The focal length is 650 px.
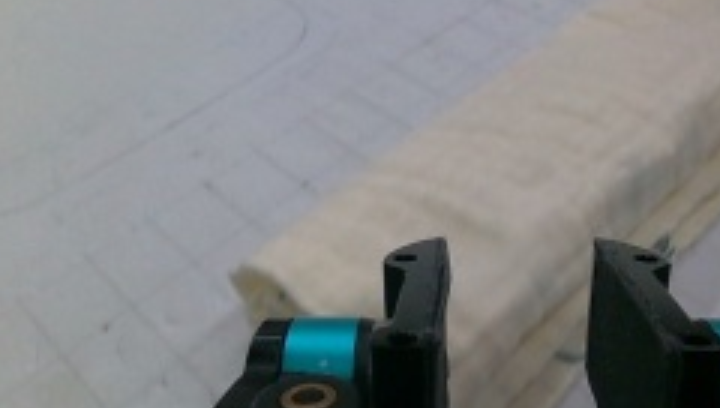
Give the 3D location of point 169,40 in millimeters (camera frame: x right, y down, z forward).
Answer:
(-71, -62, 267)

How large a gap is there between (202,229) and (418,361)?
0.13 meters

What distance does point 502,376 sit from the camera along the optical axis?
0.14 m

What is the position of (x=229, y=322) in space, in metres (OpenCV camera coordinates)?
(-0.033, 0.031, 0.170)

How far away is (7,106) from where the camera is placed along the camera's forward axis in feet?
0.81

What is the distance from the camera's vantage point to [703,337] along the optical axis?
68 mm

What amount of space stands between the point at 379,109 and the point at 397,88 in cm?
1.3

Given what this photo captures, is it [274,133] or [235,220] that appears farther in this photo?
[274,133]

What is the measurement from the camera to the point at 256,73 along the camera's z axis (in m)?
0.25

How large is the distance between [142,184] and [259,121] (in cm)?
4.3

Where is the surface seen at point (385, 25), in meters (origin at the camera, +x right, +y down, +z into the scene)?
(0.011, -0.070, 0.263)

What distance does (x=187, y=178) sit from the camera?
0.692 feet

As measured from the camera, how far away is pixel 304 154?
0.21 meters

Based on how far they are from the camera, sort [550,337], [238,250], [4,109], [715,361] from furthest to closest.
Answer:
1. [4,109]
2. [238,250]
3. [550,337]
4. [715,361]

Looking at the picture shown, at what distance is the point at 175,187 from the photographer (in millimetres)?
208

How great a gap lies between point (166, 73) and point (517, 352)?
0.561 ft

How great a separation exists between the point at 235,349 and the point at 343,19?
6.00 inches

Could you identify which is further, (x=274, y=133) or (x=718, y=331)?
(x=274, y=133)

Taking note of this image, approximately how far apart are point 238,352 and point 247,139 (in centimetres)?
8.2

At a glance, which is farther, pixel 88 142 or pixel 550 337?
pixel 88 142

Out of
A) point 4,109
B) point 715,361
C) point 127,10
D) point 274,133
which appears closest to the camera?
point 715,361

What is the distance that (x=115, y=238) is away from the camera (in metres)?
0.20

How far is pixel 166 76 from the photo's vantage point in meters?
0.25
